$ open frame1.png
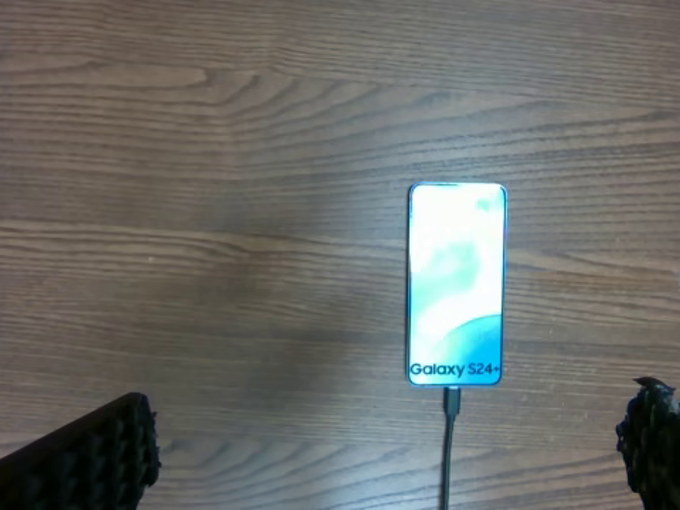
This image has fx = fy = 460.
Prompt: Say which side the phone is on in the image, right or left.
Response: Right

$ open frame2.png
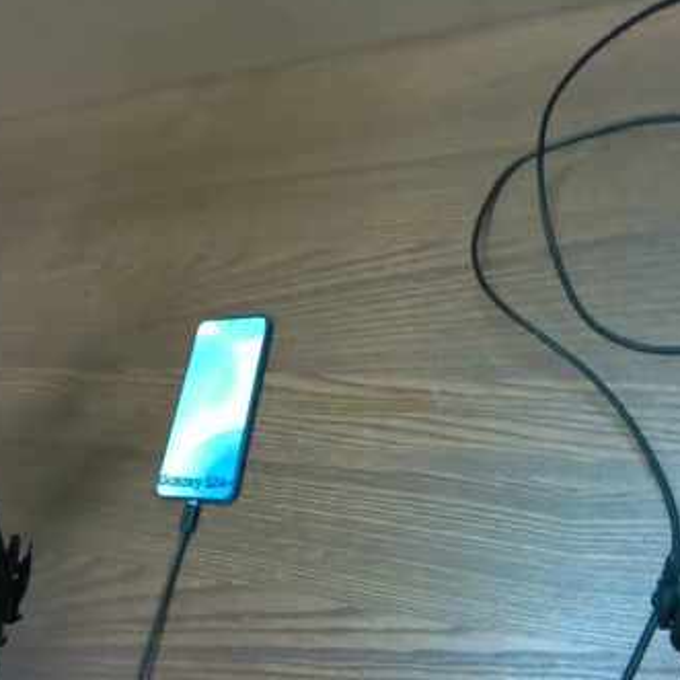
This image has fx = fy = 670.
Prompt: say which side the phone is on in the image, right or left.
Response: Left

